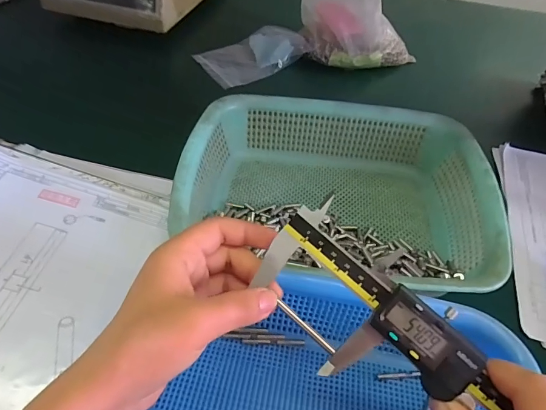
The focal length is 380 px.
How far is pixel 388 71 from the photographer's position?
26.65 inches

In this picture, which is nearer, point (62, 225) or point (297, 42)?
point (62, 225)

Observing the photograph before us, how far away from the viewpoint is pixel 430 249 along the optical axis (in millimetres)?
396

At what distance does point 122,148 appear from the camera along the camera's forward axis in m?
1.163

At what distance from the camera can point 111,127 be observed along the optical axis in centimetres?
112.0

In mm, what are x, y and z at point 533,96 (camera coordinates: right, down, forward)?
(446, -185, 652)

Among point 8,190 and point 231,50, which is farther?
point 231,50

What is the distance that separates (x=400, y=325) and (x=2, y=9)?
0.965 metres

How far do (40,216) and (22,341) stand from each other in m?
0.112

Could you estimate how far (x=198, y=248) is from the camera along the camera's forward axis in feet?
0.736

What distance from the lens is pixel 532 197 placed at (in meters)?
0.465

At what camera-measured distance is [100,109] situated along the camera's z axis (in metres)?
1.077

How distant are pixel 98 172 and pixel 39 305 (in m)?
0.169

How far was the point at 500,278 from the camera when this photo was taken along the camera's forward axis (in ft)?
0.998

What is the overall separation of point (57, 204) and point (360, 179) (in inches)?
12.84

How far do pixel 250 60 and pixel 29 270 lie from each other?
1.609ft

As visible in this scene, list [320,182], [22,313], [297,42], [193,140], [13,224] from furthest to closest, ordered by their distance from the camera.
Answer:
1. [297,42]
2. [320,182]
3. [193,140]
4. [13,224]
5. [22,313]

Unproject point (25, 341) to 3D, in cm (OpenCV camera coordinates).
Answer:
(-18.2, 10.0, 27.9)

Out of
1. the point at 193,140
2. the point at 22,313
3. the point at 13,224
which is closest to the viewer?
the point at 22,313

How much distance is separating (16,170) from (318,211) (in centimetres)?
30.4

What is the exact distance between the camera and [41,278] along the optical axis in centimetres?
31.1

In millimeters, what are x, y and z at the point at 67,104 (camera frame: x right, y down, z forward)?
(-552, -272, 1024)

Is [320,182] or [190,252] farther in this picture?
[320,182]
